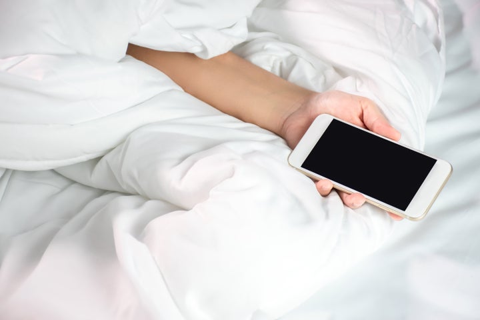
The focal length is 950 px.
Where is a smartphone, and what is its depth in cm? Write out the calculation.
Pixel: (371, 167)
Edge pixels: (301, 140), (439, 192)
Span in pixels = √((439 - 301)² + (192 - 140)²) = 147 px
True span ≈ 13.2 cm
Depth = focal length × true span / span in pixels = 950 × 13.2 / 147 = 85.3 cm
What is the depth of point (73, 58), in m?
0.831
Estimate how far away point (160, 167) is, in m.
0.818
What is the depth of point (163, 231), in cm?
77.0
